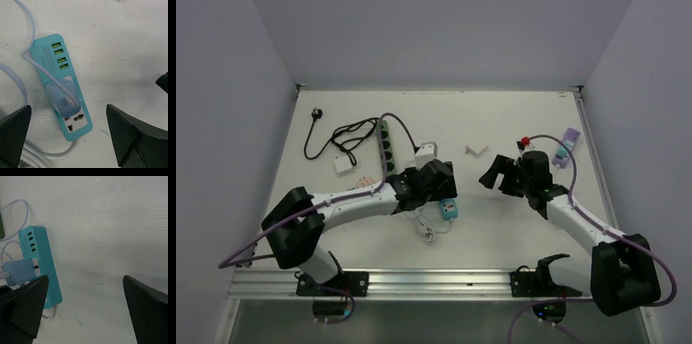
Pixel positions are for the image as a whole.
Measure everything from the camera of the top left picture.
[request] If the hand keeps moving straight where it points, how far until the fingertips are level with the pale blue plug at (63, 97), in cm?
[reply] About 1.7 centimeters
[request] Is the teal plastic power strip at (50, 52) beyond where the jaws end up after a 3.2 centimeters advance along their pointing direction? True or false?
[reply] True
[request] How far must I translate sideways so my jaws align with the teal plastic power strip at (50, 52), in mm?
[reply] 27 millimeters to the left
